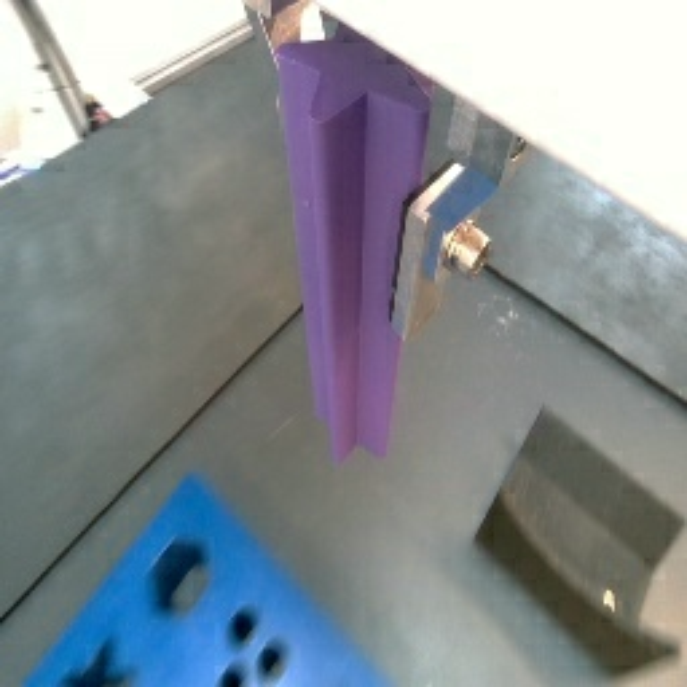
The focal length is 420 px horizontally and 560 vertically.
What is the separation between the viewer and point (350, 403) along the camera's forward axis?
0.20m

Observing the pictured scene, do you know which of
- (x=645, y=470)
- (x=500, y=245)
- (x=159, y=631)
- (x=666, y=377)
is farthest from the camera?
(x=500, y=245)

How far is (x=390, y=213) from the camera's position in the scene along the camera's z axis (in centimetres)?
13.2

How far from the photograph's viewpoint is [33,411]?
0.33 metres

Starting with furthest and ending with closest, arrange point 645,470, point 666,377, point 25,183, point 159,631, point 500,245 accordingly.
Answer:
point 500,245 > point 666,377 > point 645,470 > point 25,183 > point 159,631

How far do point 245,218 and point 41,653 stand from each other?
0.33 m

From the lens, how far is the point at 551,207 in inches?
18.32

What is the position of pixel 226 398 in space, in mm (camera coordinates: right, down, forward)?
(-110, 39, 424)

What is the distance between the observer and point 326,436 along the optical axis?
403mm

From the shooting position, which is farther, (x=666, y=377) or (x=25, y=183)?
(x=666, y=377)

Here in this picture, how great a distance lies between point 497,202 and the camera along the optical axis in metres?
0.49

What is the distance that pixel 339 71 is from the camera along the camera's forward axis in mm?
114

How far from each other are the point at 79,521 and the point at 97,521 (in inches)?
0.61

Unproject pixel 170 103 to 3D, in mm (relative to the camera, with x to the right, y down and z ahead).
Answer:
(-156, -173, 395)

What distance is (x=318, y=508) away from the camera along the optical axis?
0.37m

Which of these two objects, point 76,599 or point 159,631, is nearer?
point 159,631

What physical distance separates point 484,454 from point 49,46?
0.51m

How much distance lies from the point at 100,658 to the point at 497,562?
0.30m

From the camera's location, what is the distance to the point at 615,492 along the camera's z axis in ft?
1.13

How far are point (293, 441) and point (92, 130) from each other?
0.34m

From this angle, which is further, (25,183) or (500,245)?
(500,245)

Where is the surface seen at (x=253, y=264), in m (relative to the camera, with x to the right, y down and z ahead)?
(-0.085, -0.065, 0.440)

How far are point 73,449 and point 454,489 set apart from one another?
32.9 cm
